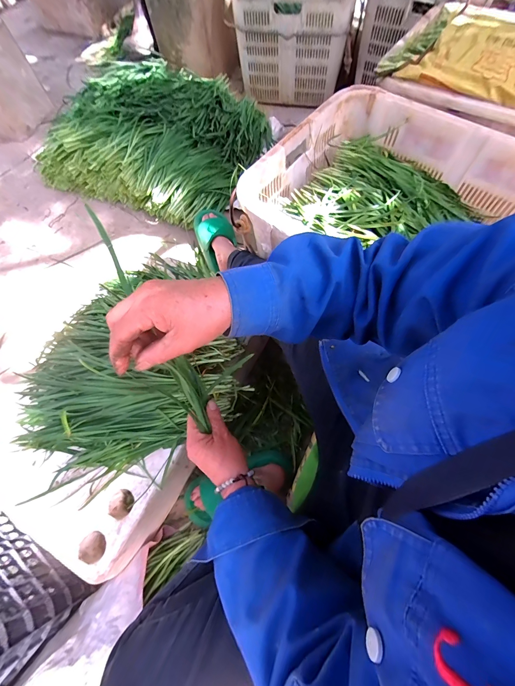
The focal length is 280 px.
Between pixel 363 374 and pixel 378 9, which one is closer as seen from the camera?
pixel 363 374

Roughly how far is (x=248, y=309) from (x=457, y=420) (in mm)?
183

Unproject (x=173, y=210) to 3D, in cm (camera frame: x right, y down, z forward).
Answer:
(-28.0, -44.3, 95.1)

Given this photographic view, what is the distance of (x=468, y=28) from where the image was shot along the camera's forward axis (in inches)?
28.69

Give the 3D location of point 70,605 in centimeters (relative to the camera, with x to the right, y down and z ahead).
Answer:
(-37.3, 52.4, 56.6)

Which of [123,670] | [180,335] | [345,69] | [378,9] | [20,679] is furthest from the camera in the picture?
[345,69]

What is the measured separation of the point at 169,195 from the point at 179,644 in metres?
1.044

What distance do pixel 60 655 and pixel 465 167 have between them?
1.272 metres

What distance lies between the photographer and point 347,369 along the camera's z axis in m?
0.464

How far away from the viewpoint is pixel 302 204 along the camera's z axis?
696 mm

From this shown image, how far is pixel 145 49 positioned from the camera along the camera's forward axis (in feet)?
3.533

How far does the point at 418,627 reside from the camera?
0.145 meters

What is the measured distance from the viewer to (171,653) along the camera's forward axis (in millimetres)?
310

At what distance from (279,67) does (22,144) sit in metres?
1.107

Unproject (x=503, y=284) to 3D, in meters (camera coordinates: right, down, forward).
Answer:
(0.169, -0.040, 0.195)

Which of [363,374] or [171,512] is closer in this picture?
[363,374]

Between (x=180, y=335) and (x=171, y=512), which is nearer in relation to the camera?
(x=180, y=335)

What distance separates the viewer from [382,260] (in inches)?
11.40

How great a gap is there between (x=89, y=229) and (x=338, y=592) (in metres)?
1.225

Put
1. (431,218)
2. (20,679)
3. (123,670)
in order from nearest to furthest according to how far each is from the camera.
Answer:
(123,670)
(20,679)
(431,218)

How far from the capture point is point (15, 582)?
1.683ft

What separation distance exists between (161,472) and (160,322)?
433 millimetres

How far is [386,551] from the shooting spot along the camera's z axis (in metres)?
0.185
